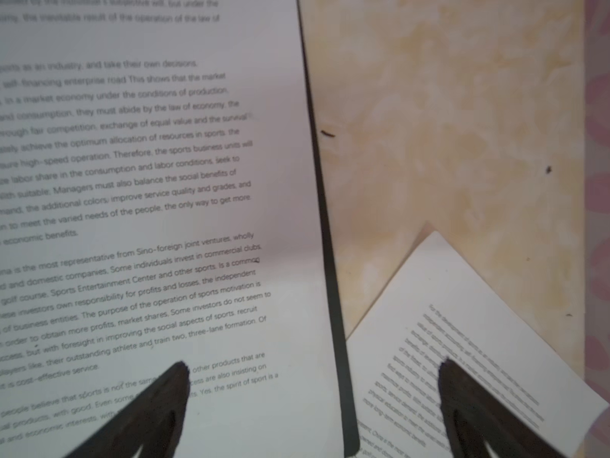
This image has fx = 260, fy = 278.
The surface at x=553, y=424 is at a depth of 18.9 cm.
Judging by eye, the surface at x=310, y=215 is 14.5 cm from the camera.
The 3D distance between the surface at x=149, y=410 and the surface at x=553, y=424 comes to 27.8 cm.
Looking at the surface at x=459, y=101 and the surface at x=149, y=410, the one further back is the surface at x=459, y=101.
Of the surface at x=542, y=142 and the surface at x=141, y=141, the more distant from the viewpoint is the surface at x=542, y=142.
